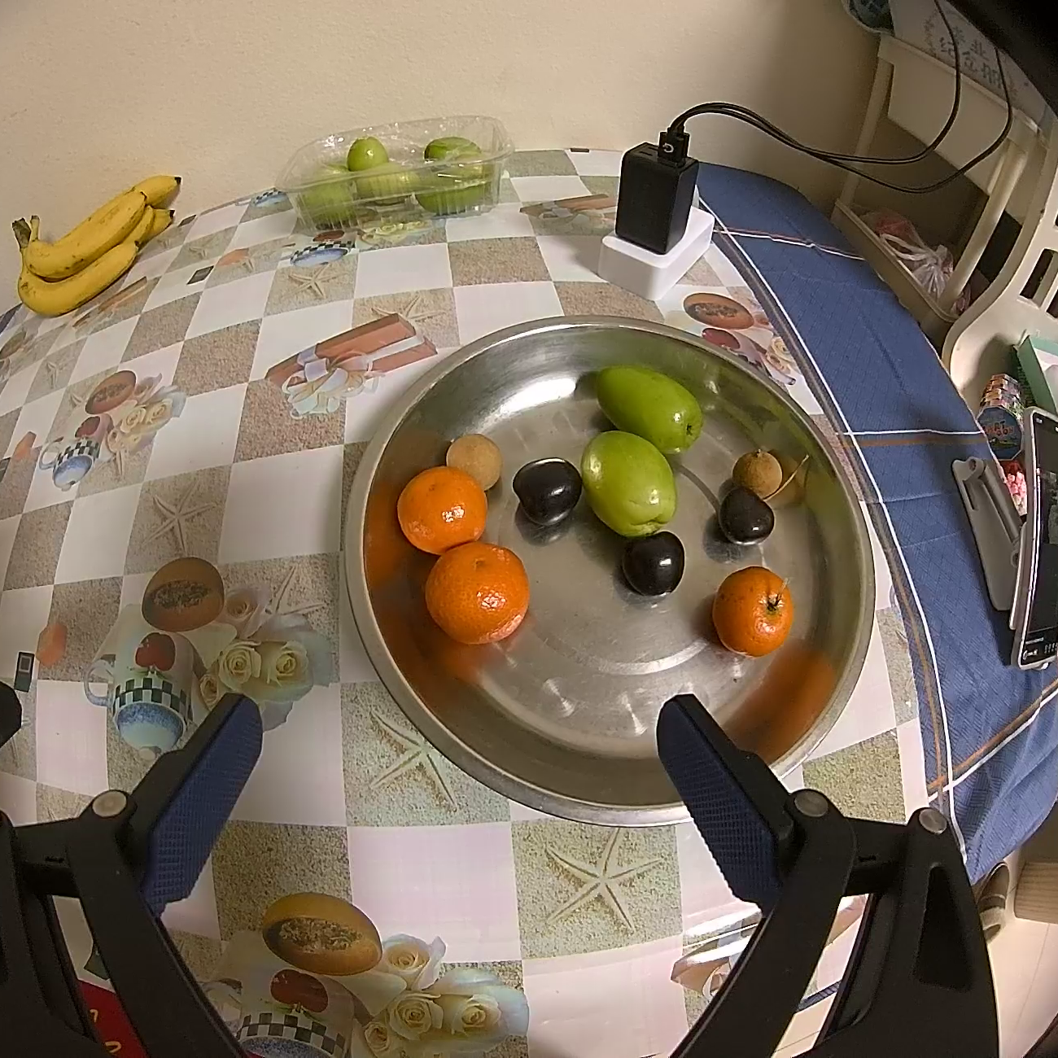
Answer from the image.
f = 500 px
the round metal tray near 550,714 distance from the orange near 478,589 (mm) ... 61
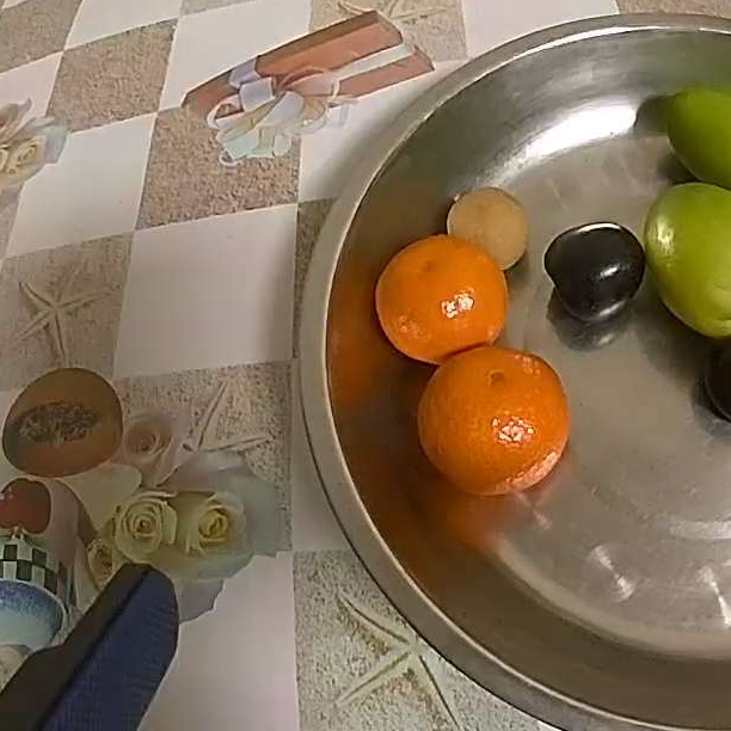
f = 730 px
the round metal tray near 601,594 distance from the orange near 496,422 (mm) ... 59
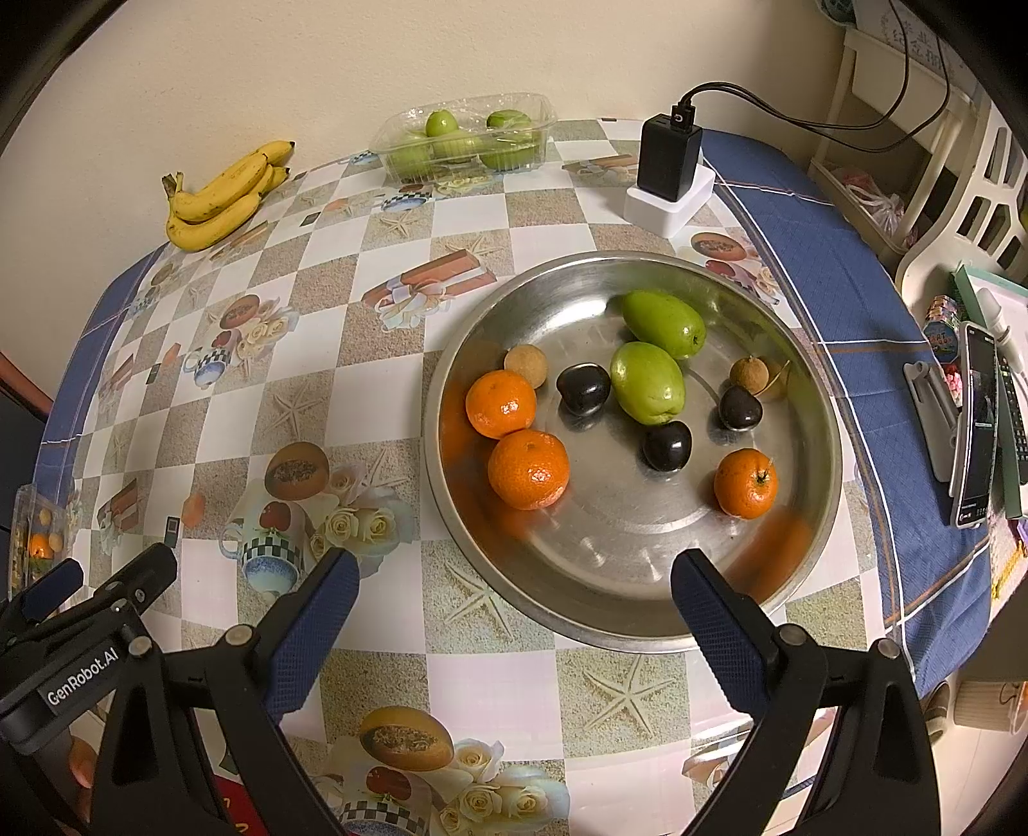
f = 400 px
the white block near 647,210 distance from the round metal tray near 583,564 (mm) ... 276
